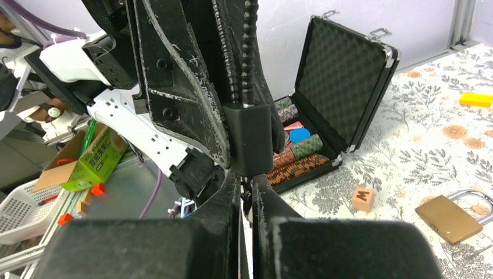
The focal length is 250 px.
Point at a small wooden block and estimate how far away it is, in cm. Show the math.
Position in the image: (363, 195)
Edges: (359, 210), (365, 188)
Span in the image = √((365 − 359)² + (210 − 188)²) = 23 px
True span ≈ 4.0 cm
Depth = focal length × true span / span in the image = 250 × 4.0 / 23 = 43.5 cm
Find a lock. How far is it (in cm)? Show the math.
Position in the image: (456, 226)
Edges: (449, 195), (469, 236)
Span in the image = √((469 − 449)² + (236 − 195)²) = 46 px
True span ≈ 6.9 cm
Depth = focal length × true span / span in the image = 250 × 6.9 / 46 = 37.5 cm
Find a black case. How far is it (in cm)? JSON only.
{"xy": [348, 63], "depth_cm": 50.4}
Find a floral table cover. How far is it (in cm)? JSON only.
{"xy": [423, 158], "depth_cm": 47.8}
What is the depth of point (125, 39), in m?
0.238
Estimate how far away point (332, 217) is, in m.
0.475
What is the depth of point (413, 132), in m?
0.527
